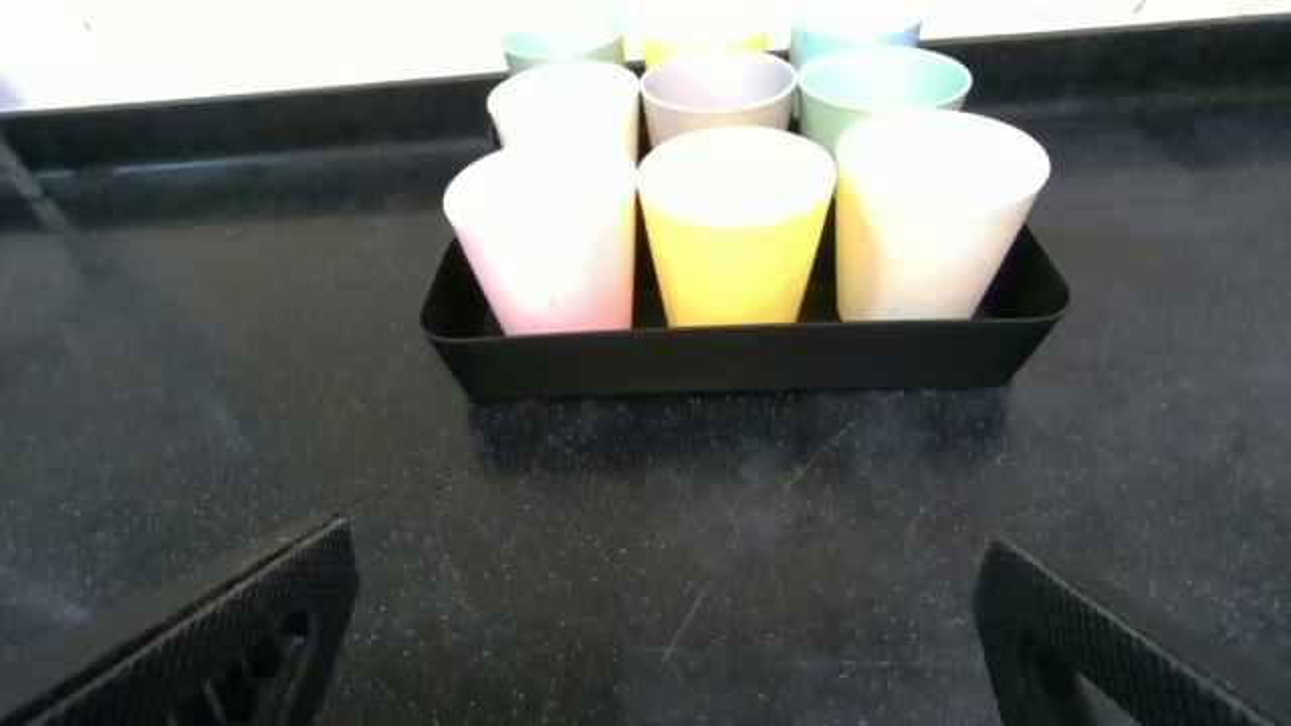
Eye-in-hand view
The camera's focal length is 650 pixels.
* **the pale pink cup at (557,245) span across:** 6.8 cm.
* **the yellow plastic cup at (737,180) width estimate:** 6.8 cm.
